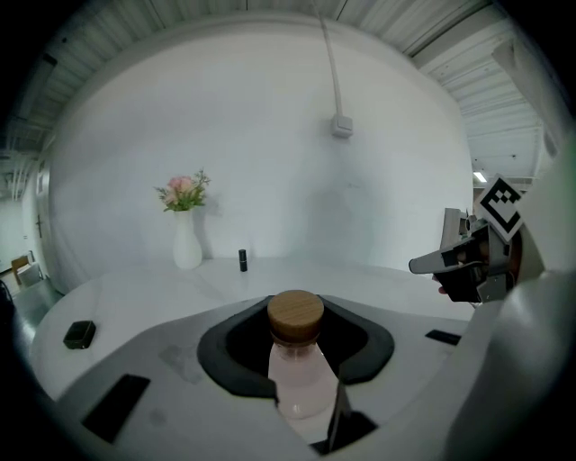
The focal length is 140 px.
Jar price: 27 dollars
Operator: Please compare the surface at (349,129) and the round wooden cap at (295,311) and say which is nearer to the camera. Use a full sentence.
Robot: Checking the surface at (349,129) against the round wooden cap at (295,311), the one with less depth is the round wooden cap at (295,311).
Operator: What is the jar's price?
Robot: 27 dollars
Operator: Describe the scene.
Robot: A gripper holds a clear jar with a wooden lid above a white table. A white vase of pink flowers, a small black cylinder and a small dark box sit on the table. Another gripper with a black-and-white marker is on the right, in front of a plain white wall.
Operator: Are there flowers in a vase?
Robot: Yes, there are.
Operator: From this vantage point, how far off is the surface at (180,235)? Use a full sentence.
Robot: The surface at (180,235) sits 36.6 cm from the camera.
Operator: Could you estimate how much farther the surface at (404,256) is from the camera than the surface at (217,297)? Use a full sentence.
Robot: Relative to the surface at (217,297), the surface at (404,256) is further back by 38.2 cm.
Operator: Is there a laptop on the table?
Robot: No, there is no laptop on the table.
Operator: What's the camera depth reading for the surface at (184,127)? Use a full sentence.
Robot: The estimated depth of the surface at (184,127) from the camera is 39.7 cm.
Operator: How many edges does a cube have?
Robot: A cube has 12 edges.
